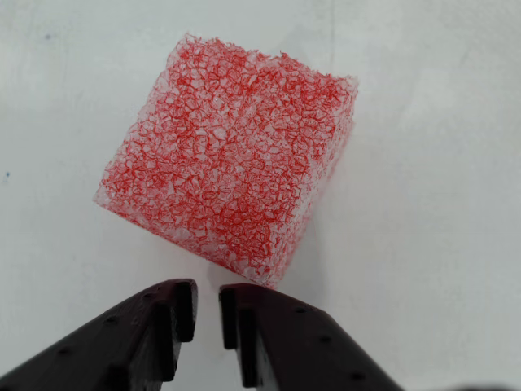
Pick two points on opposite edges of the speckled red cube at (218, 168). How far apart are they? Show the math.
Physical span ≈ 5.0 cm
Edges: (182, 246), (272, 57)
Span in pixels = sqrt((272 - 182)^2 + (246 - 57)^2) = 209 px
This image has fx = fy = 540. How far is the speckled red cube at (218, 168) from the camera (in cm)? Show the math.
Depth = focal length * physical span / span in pixels = 540 * 5.0 / 209 = 12.9 cm
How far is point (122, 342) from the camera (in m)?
0.085
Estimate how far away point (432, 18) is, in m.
0.166
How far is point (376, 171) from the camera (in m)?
0.161
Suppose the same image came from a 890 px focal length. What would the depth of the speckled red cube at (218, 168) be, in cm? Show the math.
Depth = focal length * physical span / span in pixels = 890 * 5.0 / 209 = 21.3 cm
